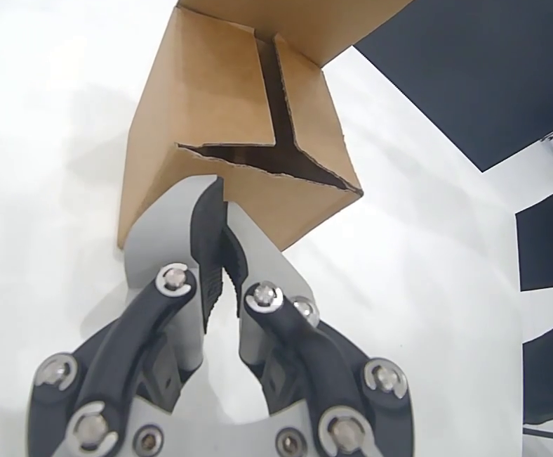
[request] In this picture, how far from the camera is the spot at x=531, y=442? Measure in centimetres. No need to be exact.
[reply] Approx. 149 centimetres.
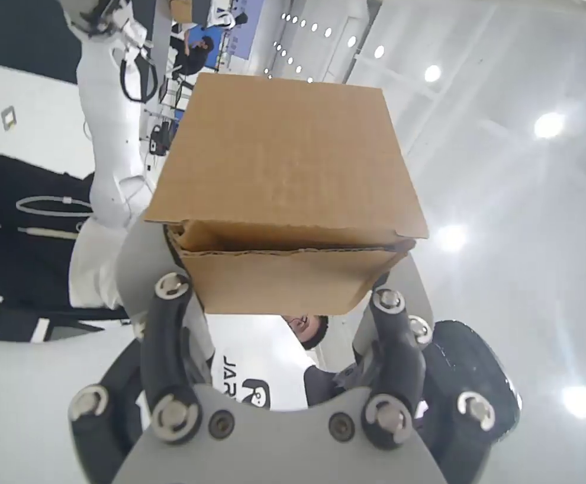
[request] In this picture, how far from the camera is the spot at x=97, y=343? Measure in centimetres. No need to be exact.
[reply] Approx. 31 centimetres.
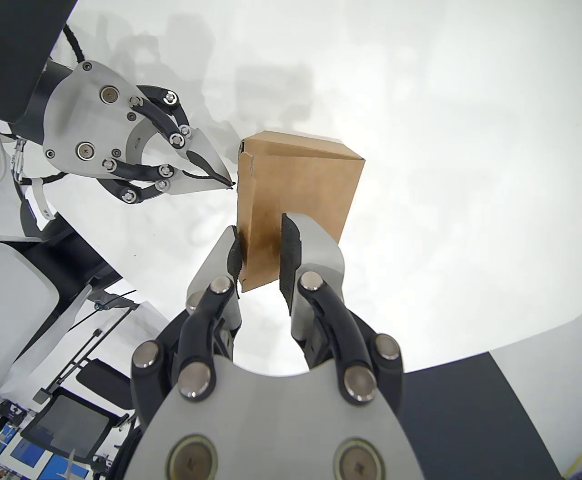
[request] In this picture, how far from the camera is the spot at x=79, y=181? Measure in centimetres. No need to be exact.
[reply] Approx. 26 centimetres.
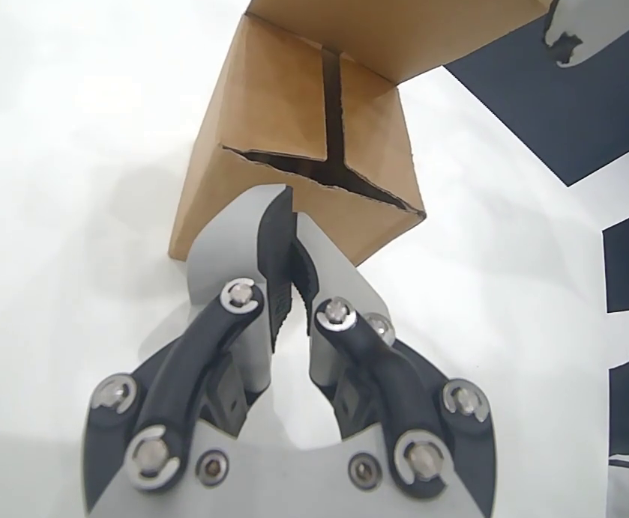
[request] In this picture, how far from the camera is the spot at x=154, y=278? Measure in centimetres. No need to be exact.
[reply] Approx. 16 centimetres.
